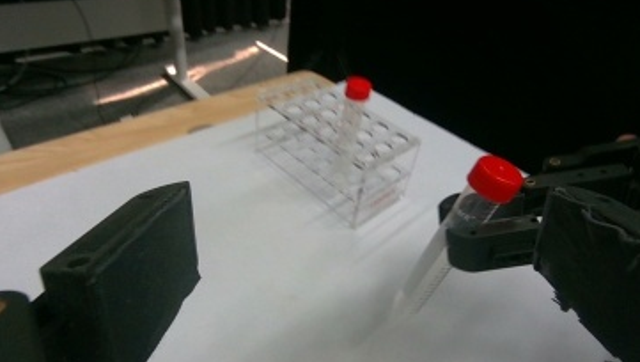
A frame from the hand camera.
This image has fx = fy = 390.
- depth at the point at 272,261 (m): 0.32
- farther target (the point at 211,27, the point at 552,309): point at 211,27
- the point at 350,274 depth (m): 0.32
- the point at 254,361 vs the point at 249,52 nearer: point at 254,361
- the point at 148,284 observed depth (m): 0.08
